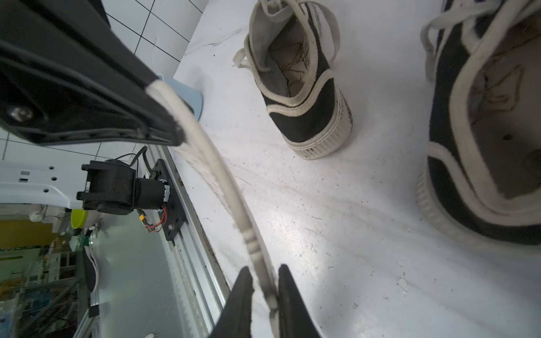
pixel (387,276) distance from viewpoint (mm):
170
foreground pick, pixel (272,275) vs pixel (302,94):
pixel (272,275)
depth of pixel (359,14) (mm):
235
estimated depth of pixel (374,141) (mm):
197
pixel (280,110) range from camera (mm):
187
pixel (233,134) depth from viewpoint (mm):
337
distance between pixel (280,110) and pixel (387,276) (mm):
173
